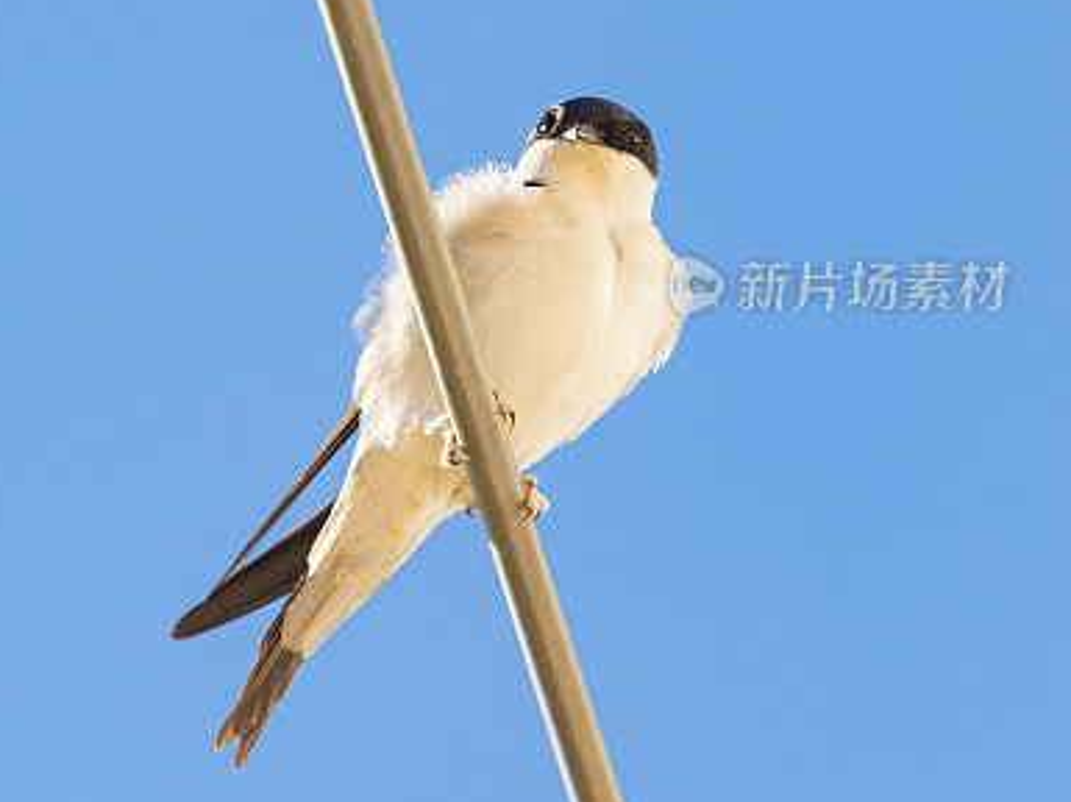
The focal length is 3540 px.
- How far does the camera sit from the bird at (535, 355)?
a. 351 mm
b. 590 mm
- b. 590 mm
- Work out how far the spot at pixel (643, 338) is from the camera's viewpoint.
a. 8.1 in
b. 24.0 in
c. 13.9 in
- b. 24.0 in
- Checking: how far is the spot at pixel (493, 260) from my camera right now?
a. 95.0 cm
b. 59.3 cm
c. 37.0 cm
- b. 59.3 cm
